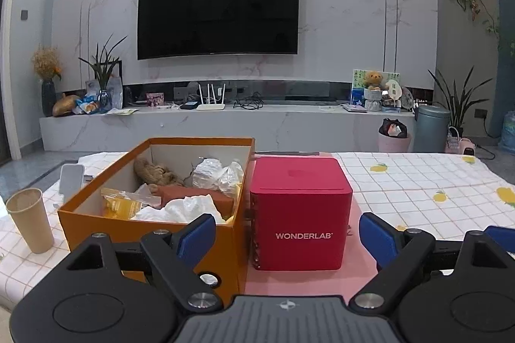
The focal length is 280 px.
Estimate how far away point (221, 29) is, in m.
1.771
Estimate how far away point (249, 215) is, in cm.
32.3
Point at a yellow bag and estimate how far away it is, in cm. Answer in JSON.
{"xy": [120, 206], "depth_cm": 29.8}
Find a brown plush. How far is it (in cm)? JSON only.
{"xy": [156, 172], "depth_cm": 44.0}
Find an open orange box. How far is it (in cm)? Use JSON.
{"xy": [225, 242], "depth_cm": 22.8}
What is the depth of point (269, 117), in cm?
182.7
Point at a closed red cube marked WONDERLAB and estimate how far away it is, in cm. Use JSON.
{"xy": [301, 219], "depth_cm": 31.0}
